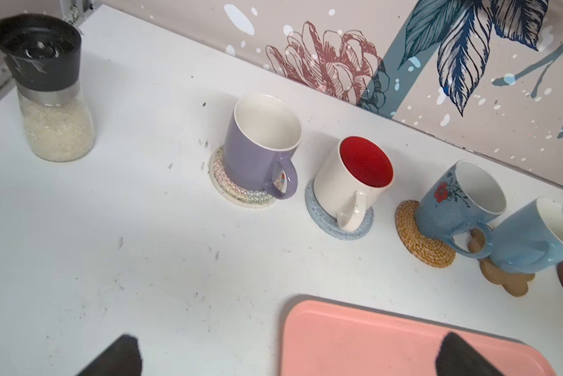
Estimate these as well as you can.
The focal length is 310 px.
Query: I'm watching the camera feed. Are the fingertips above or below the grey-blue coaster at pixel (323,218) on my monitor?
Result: Below.
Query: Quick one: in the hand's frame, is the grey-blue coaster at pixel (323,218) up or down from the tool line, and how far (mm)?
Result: 157 millimetres down.
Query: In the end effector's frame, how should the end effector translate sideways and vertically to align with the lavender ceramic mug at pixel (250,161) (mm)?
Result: 41 millimetres left and 62 millimetres down.
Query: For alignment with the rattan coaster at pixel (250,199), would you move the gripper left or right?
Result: Left.
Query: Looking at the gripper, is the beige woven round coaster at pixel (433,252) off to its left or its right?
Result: Right.
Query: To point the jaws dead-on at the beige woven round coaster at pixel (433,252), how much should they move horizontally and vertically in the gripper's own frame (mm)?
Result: 221 millimetres right and 223 millimetres down.
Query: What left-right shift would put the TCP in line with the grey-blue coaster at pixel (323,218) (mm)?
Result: 51 millimetres right.
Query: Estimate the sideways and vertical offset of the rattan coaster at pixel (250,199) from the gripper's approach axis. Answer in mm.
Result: 46 millimetres left and 121 millimetres down.
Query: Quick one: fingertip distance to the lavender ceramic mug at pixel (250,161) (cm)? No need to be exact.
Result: 27 centimetres.
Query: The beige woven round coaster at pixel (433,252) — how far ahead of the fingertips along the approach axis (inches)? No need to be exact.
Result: 12 inches.
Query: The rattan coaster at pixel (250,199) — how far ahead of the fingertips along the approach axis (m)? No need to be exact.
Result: 0.28 metres.
